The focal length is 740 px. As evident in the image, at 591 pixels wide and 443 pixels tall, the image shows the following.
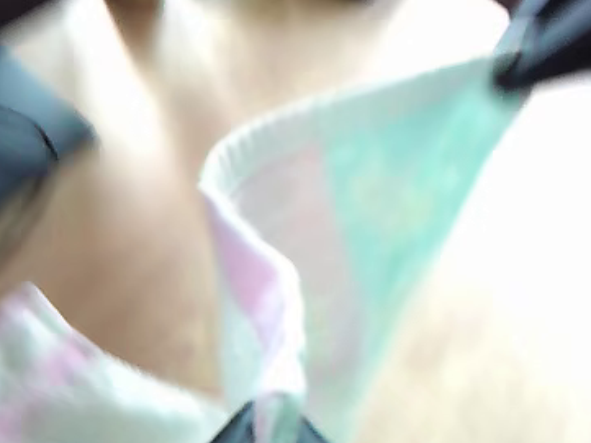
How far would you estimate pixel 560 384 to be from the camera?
1.909 ft

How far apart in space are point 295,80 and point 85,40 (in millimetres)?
179

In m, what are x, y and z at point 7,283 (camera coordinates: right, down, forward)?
(-0.183, 0.039, 0.458)

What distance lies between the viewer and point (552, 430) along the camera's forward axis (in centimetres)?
55.7

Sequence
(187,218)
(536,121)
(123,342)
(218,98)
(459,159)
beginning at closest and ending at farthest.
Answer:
(459,159) → (123,342) → (187,218) → (218,98) → (536,121)

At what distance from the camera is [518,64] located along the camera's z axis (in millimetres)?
212

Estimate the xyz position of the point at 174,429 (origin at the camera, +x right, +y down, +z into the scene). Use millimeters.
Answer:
(-75, 129, 450)

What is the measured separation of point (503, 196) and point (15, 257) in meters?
0.415

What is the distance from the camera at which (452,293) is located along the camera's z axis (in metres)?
0.590

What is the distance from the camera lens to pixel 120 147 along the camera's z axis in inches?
21.47

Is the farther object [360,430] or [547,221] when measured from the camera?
[547,221]

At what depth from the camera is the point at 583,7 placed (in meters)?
0.207

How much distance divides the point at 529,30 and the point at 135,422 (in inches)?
13.04

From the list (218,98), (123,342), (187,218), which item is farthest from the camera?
(218,98)

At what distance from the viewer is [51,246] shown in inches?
19.03

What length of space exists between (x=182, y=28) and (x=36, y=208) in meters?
0.222

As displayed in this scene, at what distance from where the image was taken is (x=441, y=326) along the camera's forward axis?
0.569 meters

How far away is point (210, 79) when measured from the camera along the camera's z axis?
2.017 feet

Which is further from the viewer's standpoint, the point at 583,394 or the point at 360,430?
the point at 583,394

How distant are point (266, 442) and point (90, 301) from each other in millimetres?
384

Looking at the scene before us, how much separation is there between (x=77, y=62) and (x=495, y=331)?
38.5 centimetres

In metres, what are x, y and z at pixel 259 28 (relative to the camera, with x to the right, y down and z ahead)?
(-0.032, -0.171, 0.667)

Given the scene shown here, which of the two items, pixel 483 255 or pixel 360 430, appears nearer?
pixel 360 430
